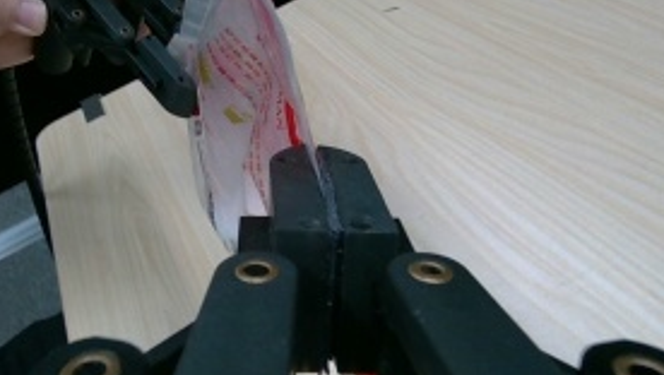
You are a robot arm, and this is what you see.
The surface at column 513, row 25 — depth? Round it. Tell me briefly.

In this image, the depth of the surface at column 513, row 25 is roughly 0.47m.

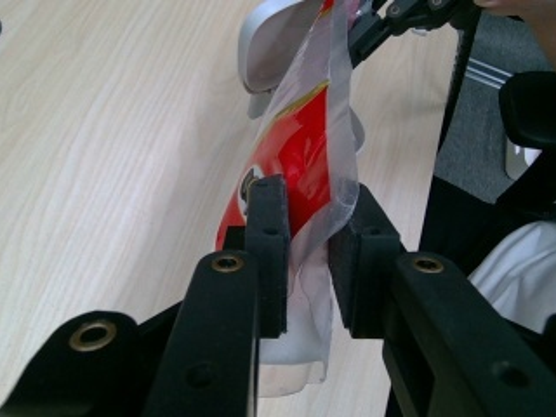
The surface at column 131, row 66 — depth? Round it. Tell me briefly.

In this image, the depth of the surface at column 131, row 66 is roughly 0.41m.

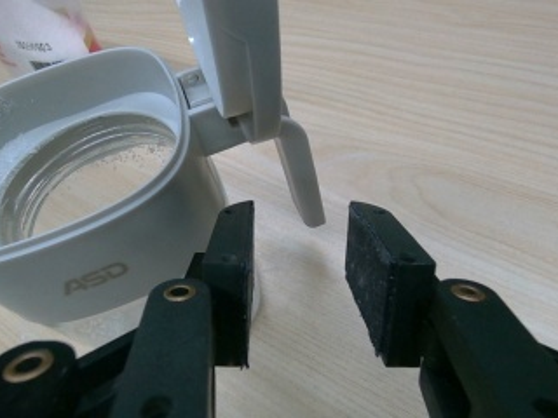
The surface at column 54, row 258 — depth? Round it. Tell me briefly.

In this image, the depth of the surface at column 54, row 258 is roughly 0.09m.

